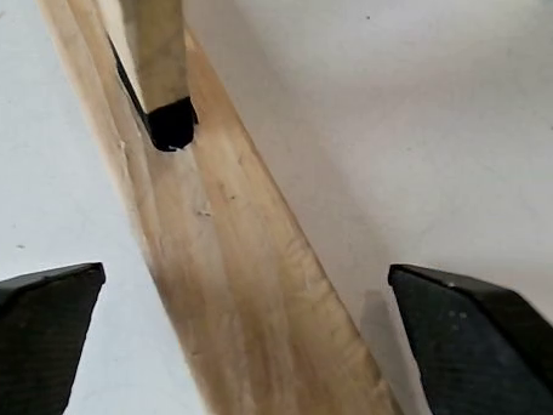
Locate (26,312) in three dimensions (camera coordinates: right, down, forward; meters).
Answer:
(-0.046, 0.019, 0.062)

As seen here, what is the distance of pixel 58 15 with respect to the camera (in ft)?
0.403

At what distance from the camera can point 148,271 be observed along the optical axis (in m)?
0.096

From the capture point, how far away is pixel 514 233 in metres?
0.114

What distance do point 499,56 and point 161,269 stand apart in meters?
0.133

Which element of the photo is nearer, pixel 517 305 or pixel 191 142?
pixel 517 305

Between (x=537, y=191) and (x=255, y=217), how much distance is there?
3.47 inches

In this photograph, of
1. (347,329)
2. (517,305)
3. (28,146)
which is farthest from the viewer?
(28,146)

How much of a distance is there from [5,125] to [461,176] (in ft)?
0.489

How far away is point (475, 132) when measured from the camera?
12.7 centimetres

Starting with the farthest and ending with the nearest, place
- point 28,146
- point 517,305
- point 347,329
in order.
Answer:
1. point 28,146
2. point 347,329
3. point 517,305

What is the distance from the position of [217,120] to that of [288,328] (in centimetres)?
6.2

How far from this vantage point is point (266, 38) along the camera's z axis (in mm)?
138

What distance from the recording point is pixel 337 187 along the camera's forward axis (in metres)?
0.117

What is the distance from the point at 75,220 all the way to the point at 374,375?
0.095 metres

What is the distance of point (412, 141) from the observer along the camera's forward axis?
0.124 m

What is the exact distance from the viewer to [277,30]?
14.0 cm

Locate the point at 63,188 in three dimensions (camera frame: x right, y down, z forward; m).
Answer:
(-0.068, -0.006, 0.113)

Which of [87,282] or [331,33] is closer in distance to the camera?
[87,282]

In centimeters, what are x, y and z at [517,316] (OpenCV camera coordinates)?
(4.0, 1.9, 6.4)

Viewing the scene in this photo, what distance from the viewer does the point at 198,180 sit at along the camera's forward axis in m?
0.102

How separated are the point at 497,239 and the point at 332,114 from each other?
62 mm

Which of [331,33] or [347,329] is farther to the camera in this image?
[331,33]
